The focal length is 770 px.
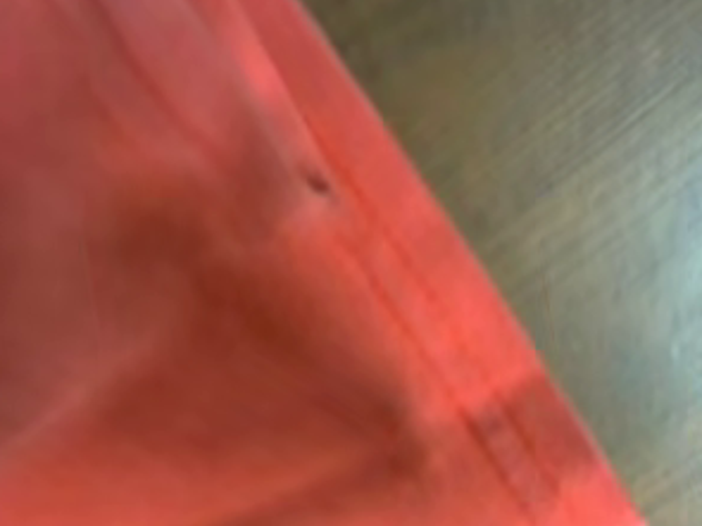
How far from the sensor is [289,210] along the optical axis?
113mm

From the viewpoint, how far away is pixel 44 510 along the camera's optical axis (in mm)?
129

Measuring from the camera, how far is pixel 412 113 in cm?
11.1

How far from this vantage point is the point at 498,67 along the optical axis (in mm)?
109

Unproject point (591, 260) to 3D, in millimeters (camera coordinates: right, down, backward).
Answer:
(37, 0, -116)

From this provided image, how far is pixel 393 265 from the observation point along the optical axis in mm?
116

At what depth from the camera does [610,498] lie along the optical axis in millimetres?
127

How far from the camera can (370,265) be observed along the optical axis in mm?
116

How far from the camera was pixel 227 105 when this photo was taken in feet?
0.36

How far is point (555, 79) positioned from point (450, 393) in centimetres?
5.0

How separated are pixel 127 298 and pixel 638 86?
8.1cm

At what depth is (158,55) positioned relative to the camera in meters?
0.11

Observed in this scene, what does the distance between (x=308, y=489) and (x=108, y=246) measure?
0.05 metres

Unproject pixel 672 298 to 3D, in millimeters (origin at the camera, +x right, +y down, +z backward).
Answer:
(50, 6, -117)

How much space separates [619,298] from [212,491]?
7.3cm

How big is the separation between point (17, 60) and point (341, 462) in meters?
0.08

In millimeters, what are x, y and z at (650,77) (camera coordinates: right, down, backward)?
(42, -26, -109)

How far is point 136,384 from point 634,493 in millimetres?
84
